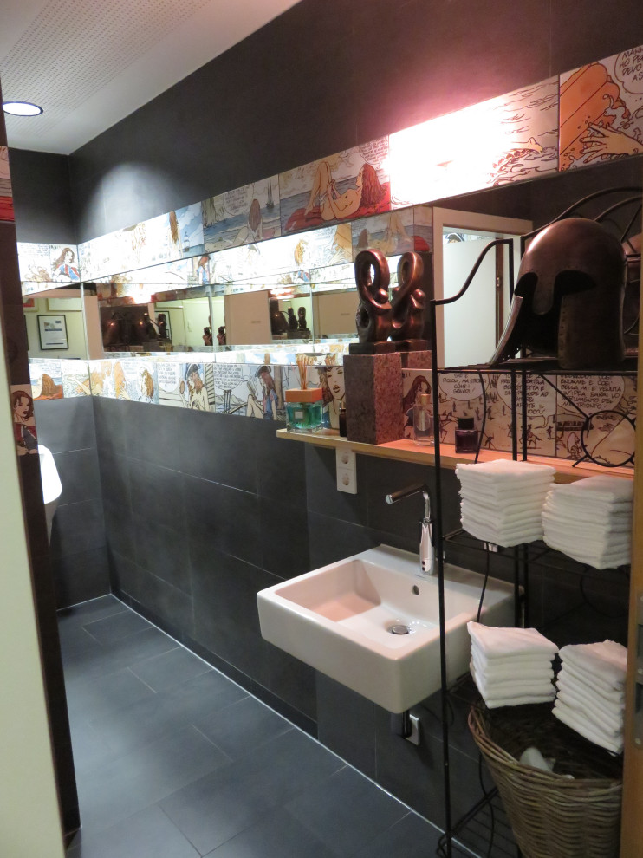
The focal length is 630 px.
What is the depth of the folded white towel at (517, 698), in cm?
135.0
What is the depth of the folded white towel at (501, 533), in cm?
132.5
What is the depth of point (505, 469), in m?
1.35
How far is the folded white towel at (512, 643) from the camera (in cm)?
135.2
